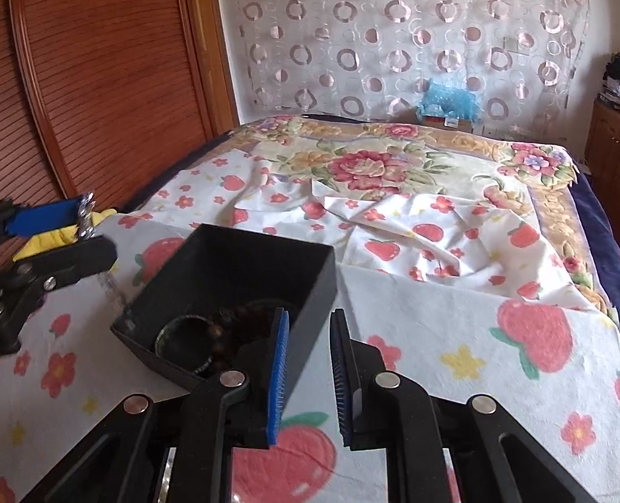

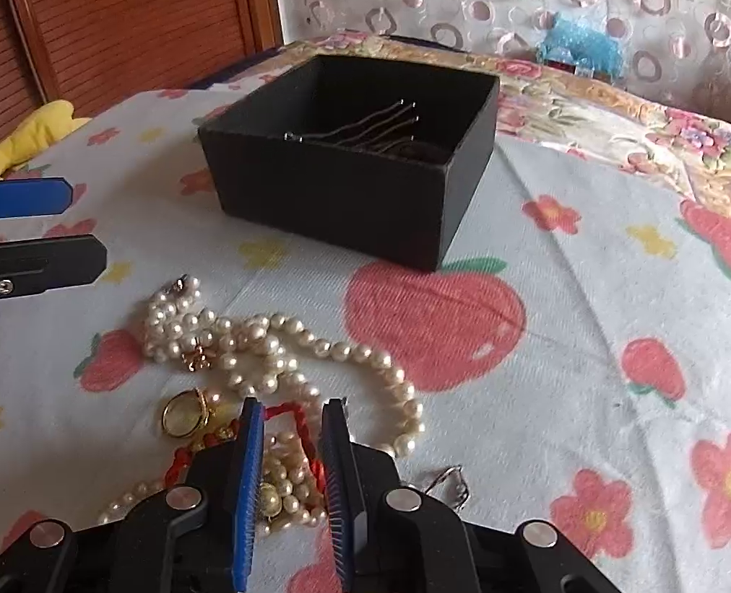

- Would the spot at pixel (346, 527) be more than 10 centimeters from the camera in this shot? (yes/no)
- no
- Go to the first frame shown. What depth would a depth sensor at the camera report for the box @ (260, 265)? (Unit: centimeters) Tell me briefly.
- 26.3 centimeters, roughly.
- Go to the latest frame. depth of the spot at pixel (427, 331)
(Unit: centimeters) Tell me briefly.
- Roughly 18.4 centimeters from the viewpoint.
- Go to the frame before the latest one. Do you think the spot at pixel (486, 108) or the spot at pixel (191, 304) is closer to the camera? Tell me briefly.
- The spot at pixel (191, 304), it seems.
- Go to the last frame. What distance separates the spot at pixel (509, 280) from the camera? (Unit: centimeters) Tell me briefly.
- 20.3 centimeters or so.
